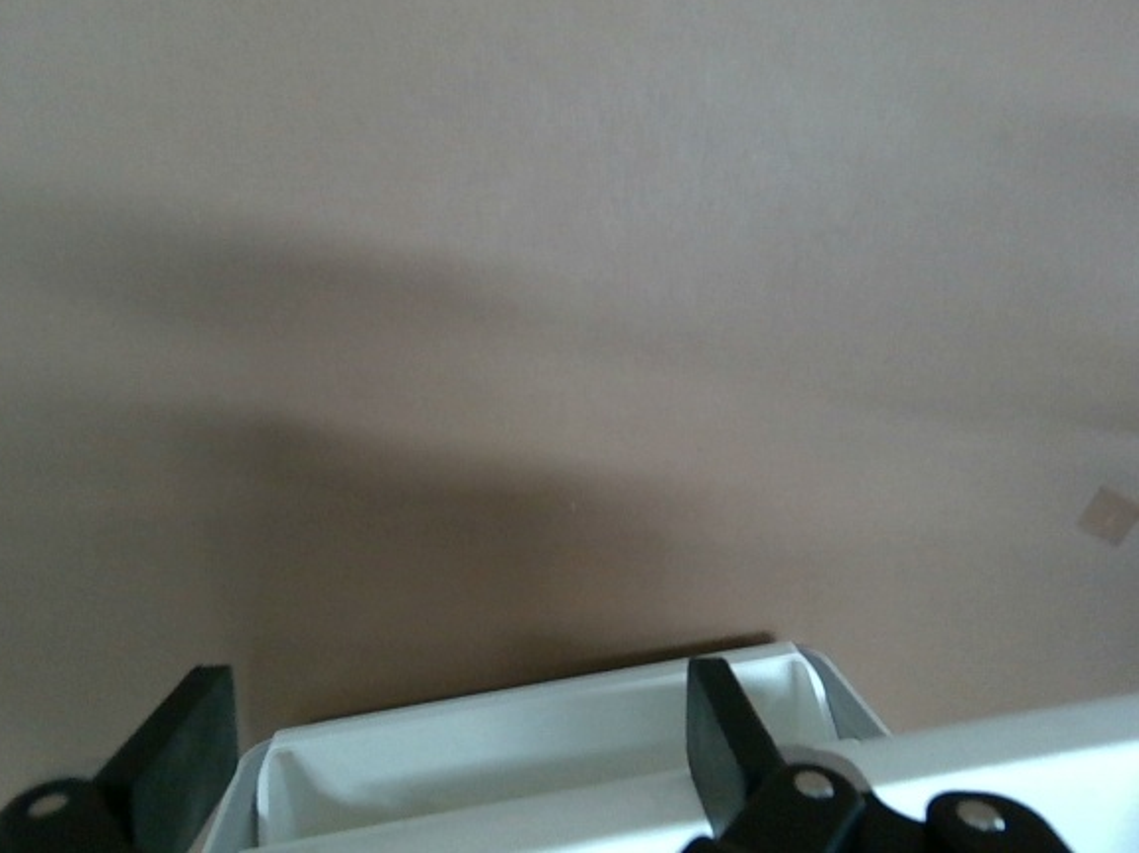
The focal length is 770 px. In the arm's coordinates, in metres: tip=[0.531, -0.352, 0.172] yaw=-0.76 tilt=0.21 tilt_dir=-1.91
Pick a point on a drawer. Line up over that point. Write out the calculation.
Drawer: at (526, 755)
Where the gripper would land: (454, 420)
Error right in the picture: about 0.026 m
Error up in the picture: about -0.156 m
Picture right, in the arm's axes = (cos(yaw), sin(yaw)) = (cos(-0.76), sin(-0.76)) = (0.725, -0.689)
Picture up, in the arm's axes = (-sin(yaw), cos(yaw)) = (0.689, 0.725)
Move = error right * picture right + error up * picture up = 0.026 * (0.725, -0.689) + (-0.156) * (0.689, 0.725) = (-0.089, -0.131) m
Goal = tip + move = (0.531, -0.352) + (-0.089, -0.131) = (0.442, -0.483) m
Distance to move = sqrt((-0.089)^2 + (-0.131)^2) = 0.158 m
Lined up to begin with (within 0.02 m)? 0.158 >= 0.02, so no
